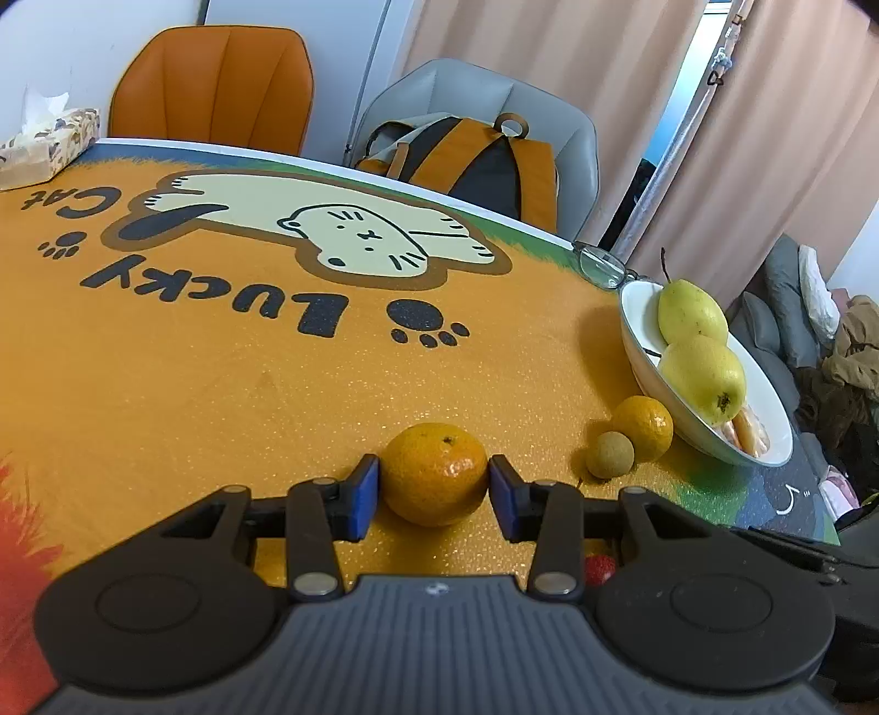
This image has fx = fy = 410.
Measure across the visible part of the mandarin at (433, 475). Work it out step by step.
Real span ≈ 3.9 cm
Edge pixels: (433, 422), (433, 528)
Span in the image = 528 - 422 = 106 px
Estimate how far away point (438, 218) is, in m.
0.381
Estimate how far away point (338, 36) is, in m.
0.713
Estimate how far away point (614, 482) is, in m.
0.210
